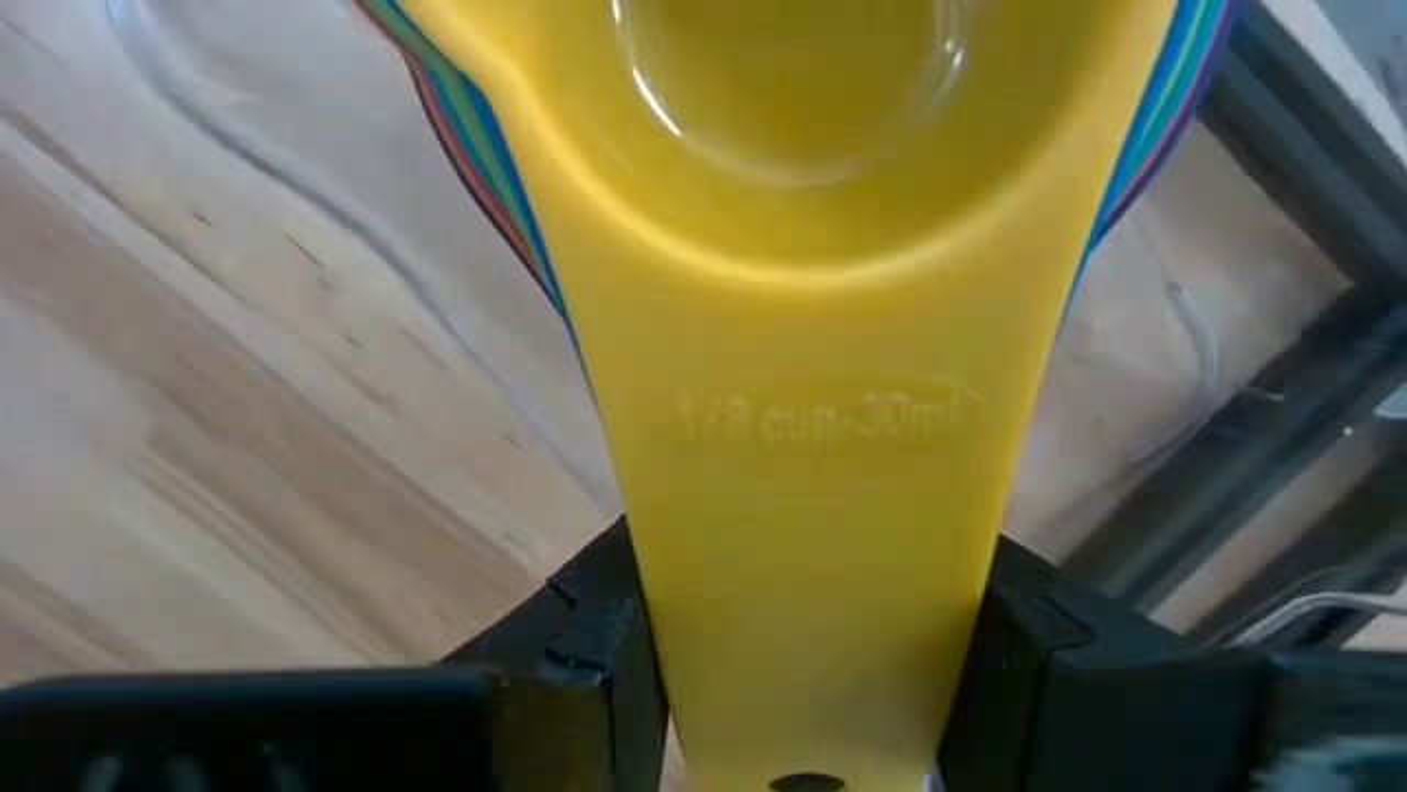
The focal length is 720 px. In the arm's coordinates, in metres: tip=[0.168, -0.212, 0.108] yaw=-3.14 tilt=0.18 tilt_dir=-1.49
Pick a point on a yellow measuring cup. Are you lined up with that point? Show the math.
Yellow measuring cup: at (803, 199)
Where the gripper would land: (784, 519)
Gap right in the image ~ -0.002 m
Gap up in the image ~ 0.044 m
Image right, in the arm's axes = (cos(yaw), sin(yaw)) = (cos(-3.14), sin(-3.14)) = (-1.000, -0.002)
Image up, in the arm's axes = (-sin(yaw), cos(yaw)) = (0.002, -1.000)
Move = gap right * image right + gap up * image up = -0.002 * (-1.000, -0.002) + 0.044 * (0.002, -1.000) = (0.002, -0.044) m
Target = tip + move = (0.168, -0.212) + (0.002, -0.044) = (0.170, -0.256) m
Distance to move = sqrt(0.002**2 + (-0.044)**2) = 0.044 m
Lined up (within 0.02 m)? 0.044 >= 0.02, so no
